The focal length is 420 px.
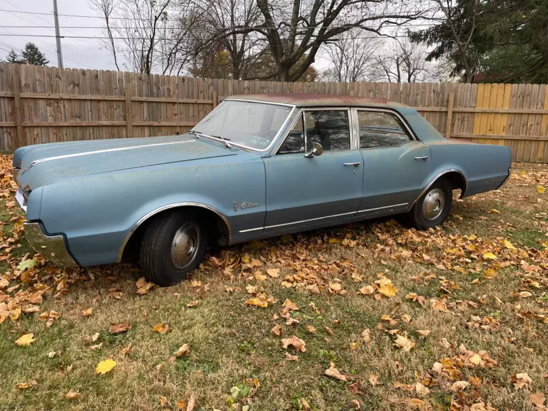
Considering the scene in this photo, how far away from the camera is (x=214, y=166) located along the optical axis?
11.5 feet

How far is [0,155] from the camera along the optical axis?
840 cm

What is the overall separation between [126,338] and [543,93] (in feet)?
38.1

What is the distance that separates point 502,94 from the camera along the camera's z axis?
1080 centimetres

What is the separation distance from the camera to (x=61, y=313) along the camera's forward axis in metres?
3.12

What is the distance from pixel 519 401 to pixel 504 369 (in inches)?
11.2

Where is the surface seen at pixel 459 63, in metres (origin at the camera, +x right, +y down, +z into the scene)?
(8.05, -6.19, 18.27)

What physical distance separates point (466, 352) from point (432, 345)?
0.22 metres

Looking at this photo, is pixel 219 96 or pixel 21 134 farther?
pixel 219 96

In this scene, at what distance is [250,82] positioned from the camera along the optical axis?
453 inches

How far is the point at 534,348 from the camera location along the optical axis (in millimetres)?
2947

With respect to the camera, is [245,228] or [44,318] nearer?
[44,318]

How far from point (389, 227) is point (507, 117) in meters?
7.62

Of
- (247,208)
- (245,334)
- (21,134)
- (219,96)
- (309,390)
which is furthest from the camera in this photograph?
(219,96)

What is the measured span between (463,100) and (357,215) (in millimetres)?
8188

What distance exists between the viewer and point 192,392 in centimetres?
241

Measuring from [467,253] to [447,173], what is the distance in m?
1.15

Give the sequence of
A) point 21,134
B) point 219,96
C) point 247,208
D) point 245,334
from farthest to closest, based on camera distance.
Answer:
point 219,96
point 21,134
point 247,208
point 245,334

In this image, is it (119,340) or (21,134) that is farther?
(21,134)

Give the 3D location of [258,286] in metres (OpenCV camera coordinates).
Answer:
(-0.14, 0.70, 3.67)

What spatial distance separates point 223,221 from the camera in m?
3.66

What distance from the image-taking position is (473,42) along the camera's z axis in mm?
17141

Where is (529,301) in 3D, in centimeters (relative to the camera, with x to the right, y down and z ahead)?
(216, 82, 356)
